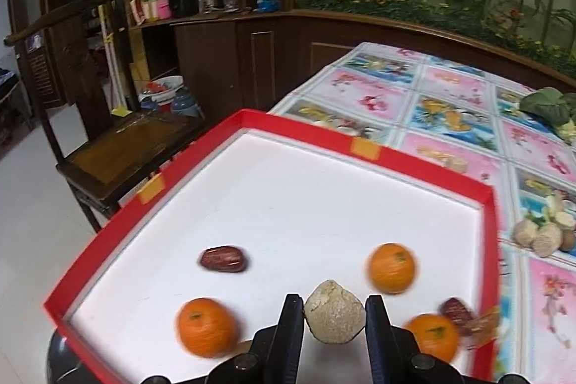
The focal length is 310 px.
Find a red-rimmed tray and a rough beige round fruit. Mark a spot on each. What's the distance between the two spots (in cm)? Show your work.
Red-rimmed tray: at (318, 137), depth ≈ 28.6 cm
Rough beige round fruit: at (335, 318), depth ≈ 11.3 cm
Gap in the image plane ≈ 12.0 cm
Depth gap = 28.6 − 11.3 = 17.3 cm
Total distance = √(gap in the image plane² + depth gap²) = √(12.0² + 17.3²) = 21.1 cm
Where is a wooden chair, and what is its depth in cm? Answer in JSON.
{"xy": [104, 156], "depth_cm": 73.7}
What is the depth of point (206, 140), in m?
0.256
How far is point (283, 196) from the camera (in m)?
0.249
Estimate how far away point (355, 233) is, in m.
0.230
